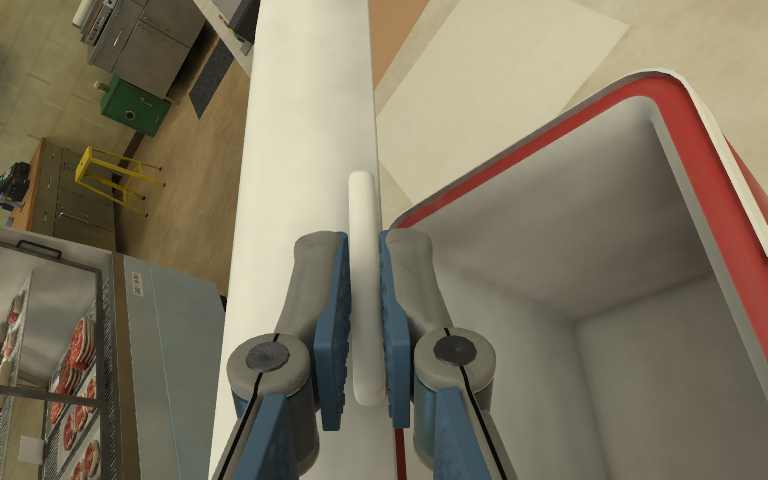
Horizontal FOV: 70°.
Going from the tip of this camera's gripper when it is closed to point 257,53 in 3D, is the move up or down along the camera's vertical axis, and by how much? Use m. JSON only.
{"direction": "up", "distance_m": 0.090}

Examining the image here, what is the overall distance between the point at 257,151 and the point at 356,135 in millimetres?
35

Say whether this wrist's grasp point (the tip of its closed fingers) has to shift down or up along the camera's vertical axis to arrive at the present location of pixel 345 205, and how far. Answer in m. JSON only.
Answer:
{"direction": "up", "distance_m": 0.026}

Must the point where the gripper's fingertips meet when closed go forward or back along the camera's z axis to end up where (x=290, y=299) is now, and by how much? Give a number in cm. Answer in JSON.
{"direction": "back", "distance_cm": 1.8}

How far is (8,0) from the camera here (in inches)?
203.40

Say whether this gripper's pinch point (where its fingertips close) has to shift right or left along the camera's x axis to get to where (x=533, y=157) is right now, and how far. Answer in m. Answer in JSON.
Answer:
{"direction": "right", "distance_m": 0.106}

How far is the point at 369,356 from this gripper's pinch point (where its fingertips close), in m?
0.015

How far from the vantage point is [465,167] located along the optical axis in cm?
85.0

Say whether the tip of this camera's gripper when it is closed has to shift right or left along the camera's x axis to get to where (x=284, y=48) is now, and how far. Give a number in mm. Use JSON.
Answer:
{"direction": "left", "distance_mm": 35}

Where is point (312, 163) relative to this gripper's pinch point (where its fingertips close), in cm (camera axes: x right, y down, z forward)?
(-2.0, -4.1, 5.3)

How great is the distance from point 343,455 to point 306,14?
0.175 m

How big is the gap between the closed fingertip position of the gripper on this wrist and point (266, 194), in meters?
0.065

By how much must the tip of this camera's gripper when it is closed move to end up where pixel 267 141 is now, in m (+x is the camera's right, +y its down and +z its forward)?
(-0.036, -0.050, 0.059)

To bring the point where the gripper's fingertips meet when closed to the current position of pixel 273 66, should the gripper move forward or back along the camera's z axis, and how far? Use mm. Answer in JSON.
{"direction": "forward", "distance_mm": 79}

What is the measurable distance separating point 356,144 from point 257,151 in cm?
3.5

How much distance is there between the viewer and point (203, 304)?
3018 millimetres

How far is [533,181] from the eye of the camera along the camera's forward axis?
389 mm

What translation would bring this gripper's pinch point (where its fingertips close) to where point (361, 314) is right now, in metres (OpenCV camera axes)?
(-0.001, 0.004, 0.009)

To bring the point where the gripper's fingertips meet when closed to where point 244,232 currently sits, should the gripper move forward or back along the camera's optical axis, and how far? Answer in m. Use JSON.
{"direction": "forward", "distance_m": 0.042}

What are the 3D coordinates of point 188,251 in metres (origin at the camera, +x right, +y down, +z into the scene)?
(-1.434, 0.084, 4.064)
